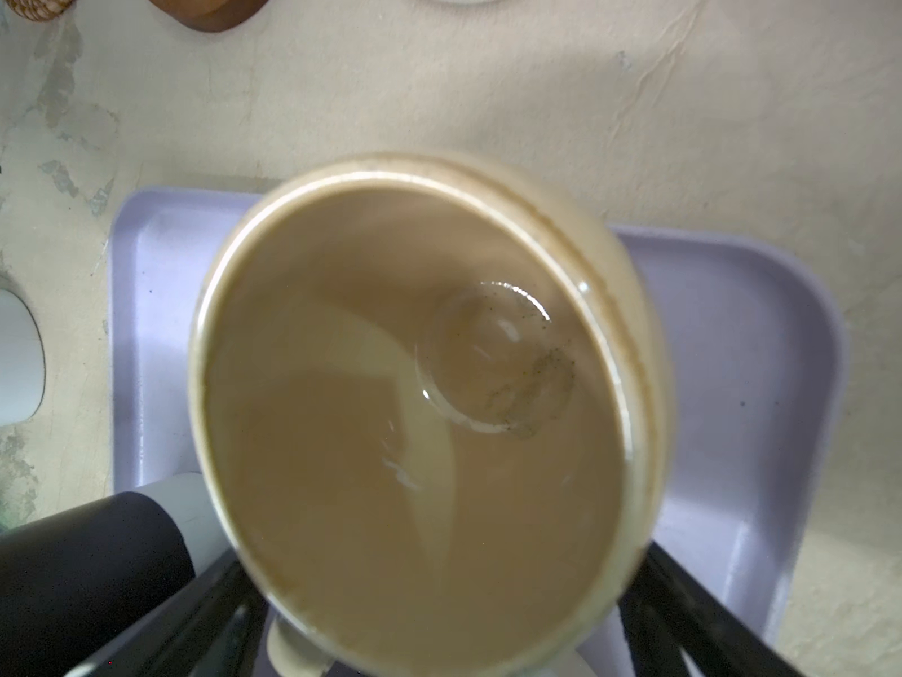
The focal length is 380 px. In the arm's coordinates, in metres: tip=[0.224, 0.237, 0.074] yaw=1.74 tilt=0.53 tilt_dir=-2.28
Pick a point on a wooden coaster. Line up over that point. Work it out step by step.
Wooden coaster: pixel (220, 22)
Where the gripper would land: (501, 460)
Gap right in the image ≈ -0.134 m
Gap up in the image ≈ 0.180 m
Image right, in the arm's axes = (cos(yaw), sin(yaw)) = (cos(1.74), sin(1.74)) = (-0.168, 0.986)
Image up, in the arm's axes = (-sin(yaw), cos(yaw)) = (-0.986, -0.168)
Move = gap right · image right + gap up · image up = -0.134 · (-0.168, 0.986) + 0.180 · (-0.986, -0.168) = (-0.155, -0.162) m
New position = tip + move = (0.224, 0.237) + (-0.155, -0.162) = (0.069, 0.075) m
Distance to move = √((-0.155)² + (-0.162)²) = 0.224 m
Lined up before moving (within 0.02 m)? 0.224 ≥ 0.02, so no
